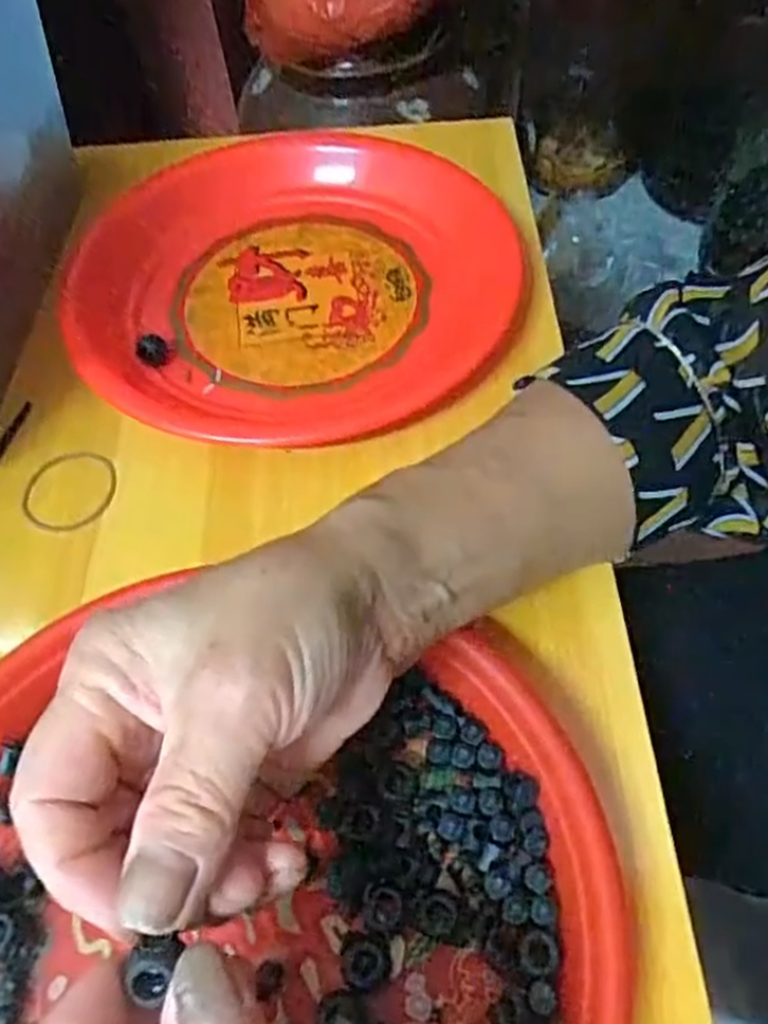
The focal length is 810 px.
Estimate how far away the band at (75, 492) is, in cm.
36.9
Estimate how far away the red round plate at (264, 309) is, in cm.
42.7
